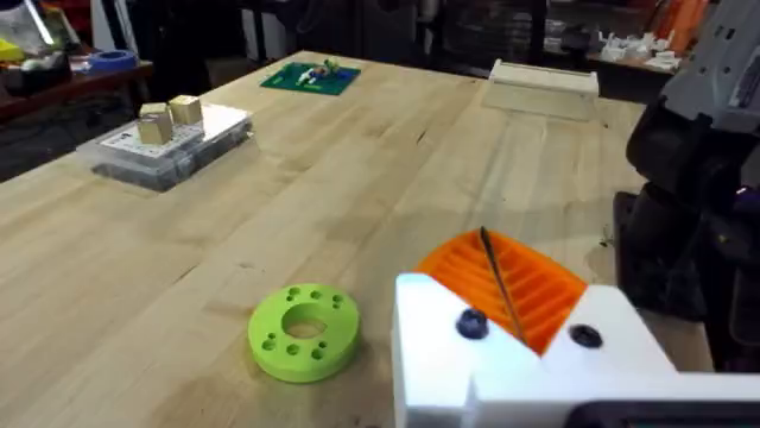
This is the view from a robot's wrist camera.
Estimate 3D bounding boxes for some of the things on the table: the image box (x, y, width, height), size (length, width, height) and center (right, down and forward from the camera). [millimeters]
1. green plastic ring: [248, 284, 112, 99]; [85, 82, 21]; [-60, 97, 345] mm

